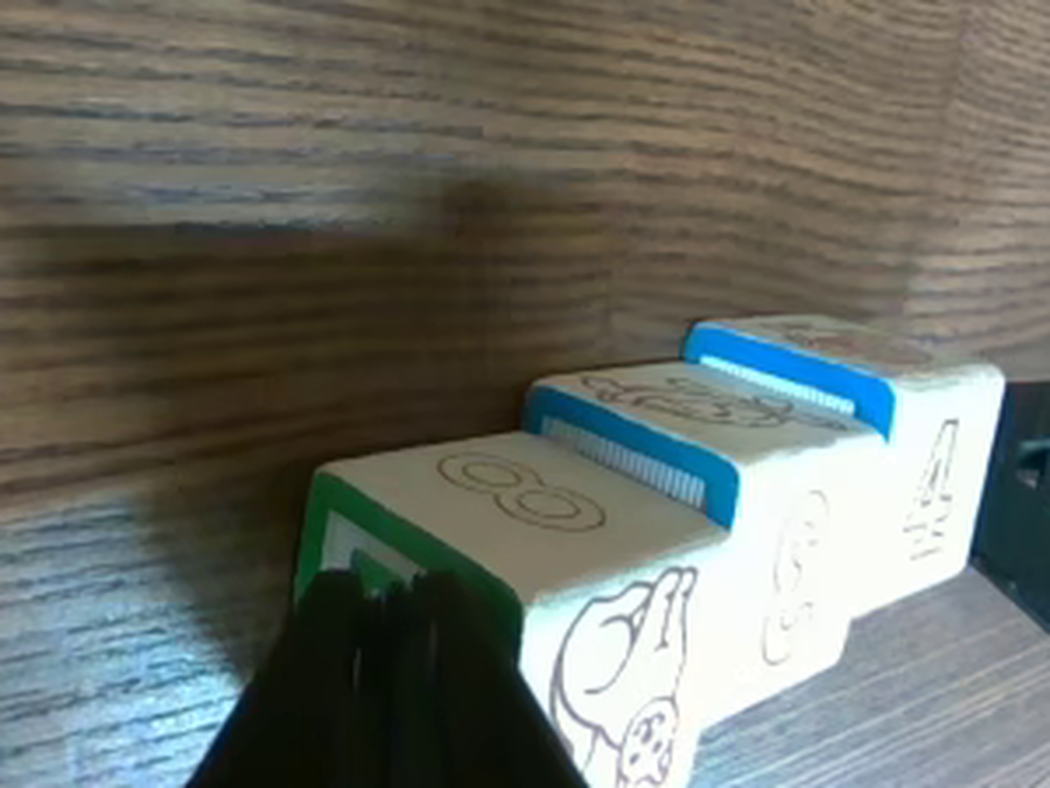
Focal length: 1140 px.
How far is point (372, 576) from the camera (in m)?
0.10
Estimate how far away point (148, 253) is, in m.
0.10
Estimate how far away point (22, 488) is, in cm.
9.9
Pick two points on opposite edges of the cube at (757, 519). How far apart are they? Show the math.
Actual size ≈ 3.6 cm
Endpoints: (662, 367), (838, 649)
Size in pixels = √((838 − 662)² + (649 − 367)²) = 332 px
